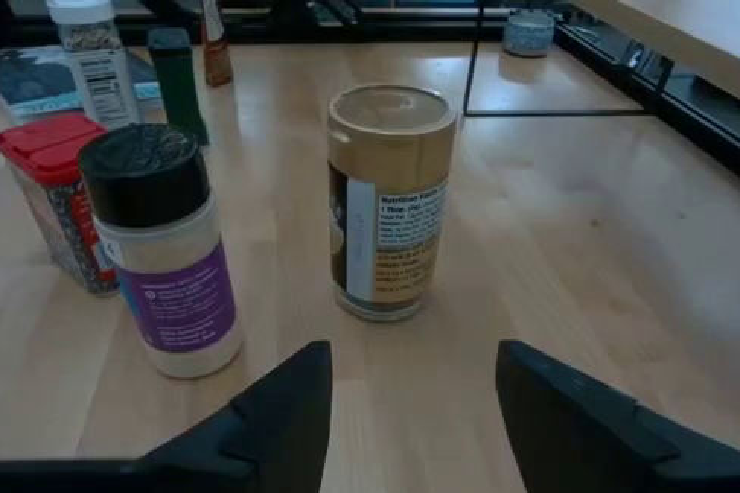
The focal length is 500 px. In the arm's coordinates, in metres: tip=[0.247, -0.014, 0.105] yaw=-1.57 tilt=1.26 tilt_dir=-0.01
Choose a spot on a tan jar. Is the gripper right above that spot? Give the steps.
Tan jar: pixel (392, 198)
Spot straight below the gripper: below the image
Offset right in the image ≈ 0.001 m
Offset up in the image ≈ 0.122 m
Image right, in the arm's axes = (cos(yaw), sin(yaw)) = (cos(-1.57), sin(-1.57)) = (0.001, -1.000)
Image up, in the arm's axes = (-sin(yaw), cos(yaw)) = (1.000, 0.001)
Move = offset right × image right + offset up × image up = 0.001 × (0.001, -1.000) + 0.122 × (1.000, 0.001) = (0.122, -0.001) m
New position = tip + move = (0.247, -0.014) + (0.122, -0.001) = (0.369, -0.015) m
Distance to move = √(0.122² + (-0.001)²) = 0.122 m
Lined up (within 0.02 m)? 0.122 ≥ 0.02, so no
